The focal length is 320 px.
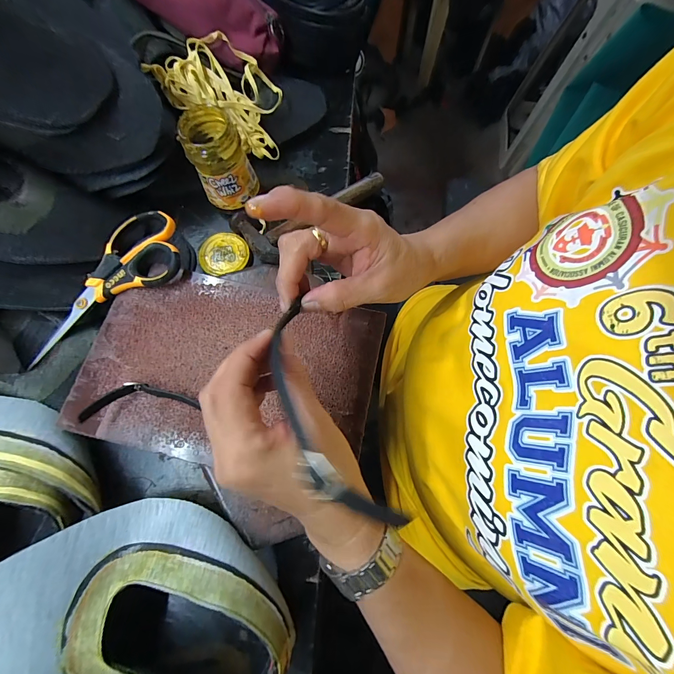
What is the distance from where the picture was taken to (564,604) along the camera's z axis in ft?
0.516

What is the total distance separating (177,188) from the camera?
1.291 ft

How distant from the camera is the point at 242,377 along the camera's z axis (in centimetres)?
17.8

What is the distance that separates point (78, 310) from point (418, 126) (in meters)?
1.492

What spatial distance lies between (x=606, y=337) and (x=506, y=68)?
151.9 centimetres

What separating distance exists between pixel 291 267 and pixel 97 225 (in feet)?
0.814

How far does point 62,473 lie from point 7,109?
30.8cm

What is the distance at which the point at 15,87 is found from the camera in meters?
0.262

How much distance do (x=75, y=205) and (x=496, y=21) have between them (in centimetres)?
135.9

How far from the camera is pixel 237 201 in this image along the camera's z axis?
37.3 cm

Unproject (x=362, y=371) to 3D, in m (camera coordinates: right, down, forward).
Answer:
(0.024, 0.033, 0.302)

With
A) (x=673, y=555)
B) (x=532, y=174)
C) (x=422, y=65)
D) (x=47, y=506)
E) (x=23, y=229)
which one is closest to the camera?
(x=673, y=555)

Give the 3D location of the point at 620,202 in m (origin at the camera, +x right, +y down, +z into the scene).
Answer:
(0.149, -0.071, 0.166)

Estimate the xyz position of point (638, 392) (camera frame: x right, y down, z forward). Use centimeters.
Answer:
(14.2, 2.6, 14.9)

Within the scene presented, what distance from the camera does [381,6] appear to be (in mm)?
1154

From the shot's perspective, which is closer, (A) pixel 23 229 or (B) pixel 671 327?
(B) pixel 671 327

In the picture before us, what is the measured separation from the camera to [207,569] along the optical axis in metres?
0.240

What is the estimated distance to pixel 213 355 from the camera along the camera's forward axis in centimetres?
30.7

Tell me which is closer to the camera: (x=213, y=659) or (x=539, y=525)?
(x=539, y=525)

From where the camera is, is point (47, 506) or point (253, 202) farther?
point (47, 506)

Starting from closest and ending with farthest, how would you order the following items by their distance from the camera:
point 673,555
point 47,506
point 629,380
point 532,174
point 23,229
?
point 673,555, point 629,380, point 47,506, point 23,229, point 532,174

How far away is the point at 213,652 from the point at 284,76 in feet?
2.154

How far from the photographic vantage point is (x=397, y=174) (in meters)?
1.375
